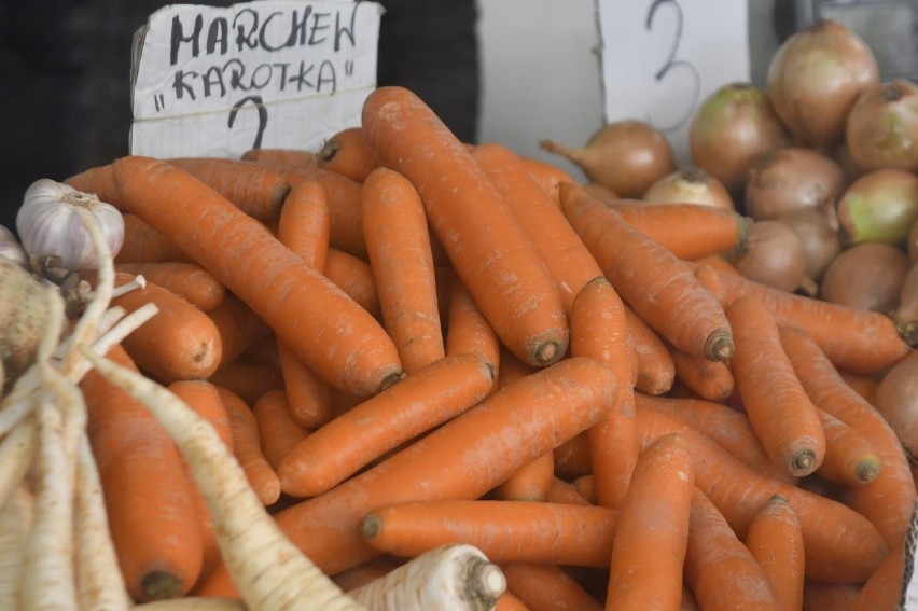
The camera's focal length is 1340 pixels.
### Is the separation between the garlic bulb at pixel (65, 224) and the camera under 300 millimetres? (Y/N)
N

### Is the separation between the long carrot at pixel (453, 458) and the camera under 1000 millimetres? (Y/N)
Y

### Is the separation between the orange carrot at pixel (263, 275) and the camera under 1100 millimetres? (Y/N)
Y

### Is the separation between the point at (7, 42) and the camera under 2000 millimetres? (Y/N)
Y

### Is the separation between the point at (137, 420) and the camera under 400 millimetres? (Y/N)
N

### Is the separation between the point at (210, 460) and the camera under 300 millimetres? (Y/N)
N

